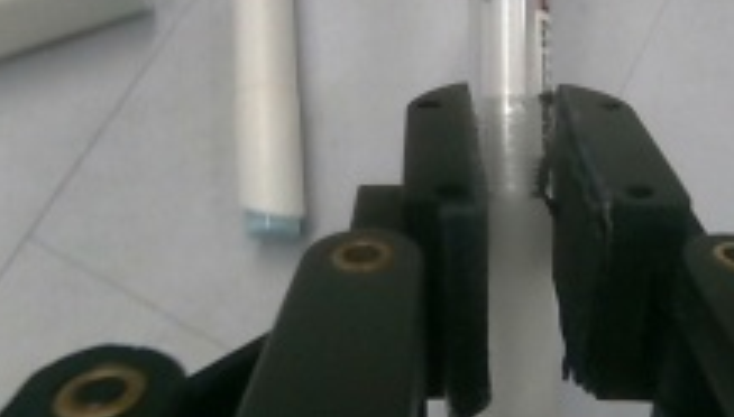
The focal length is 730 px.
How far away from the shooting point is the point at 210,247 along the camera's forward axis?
0.153 meters

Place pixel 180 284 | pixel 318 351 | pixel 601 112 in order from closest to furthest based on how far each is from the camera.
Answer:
pixel 318 351, pixel 601 112, pixel 180 284

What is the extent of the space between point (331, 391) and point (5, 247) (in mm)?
117

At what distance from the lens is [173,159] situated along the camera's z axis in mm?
159

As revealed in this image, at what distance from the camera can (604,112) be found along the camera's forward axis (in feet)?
0.330

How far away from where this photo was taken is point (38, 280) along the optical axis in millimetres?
154

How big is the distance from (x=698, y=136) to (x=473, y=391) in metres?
0.091

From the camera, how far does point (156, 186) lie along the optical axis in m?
0.158

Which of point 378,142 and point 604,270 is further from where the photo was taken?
point 378,142

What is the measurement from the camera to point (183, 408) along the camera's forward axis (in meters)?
0.067

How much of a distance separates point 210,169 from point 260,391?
99 millimetres

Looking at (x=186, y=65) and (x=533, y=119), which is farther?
(x=186, y=65)

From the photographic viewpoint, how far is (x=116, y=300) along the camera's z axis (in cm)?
15.2

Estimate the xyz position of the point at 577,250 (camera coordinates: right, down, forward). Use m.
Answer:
(0.026, 0.005, 0.089)

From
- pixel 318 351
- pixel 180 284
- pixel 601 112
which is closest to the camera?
pixel 318 351

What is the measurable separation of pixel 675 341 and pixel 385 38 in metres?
0.101

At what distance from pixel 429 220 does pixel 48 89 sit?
0.113 metres

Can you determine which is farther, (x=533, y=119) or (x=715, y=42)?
(x=715, y=42)

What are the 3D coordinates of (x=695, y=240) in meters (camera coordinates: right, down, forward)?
(0.037, 0.004, 0.079)

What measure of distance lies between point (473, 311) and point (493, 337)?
17 mm

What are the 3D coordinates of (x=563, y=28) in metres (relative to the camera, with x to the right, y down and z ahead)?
(0.043, -0.040, 0.157)

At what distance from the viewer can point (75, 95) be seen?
16.5 centimetres

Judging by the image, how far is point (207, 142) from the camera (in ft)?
0.522
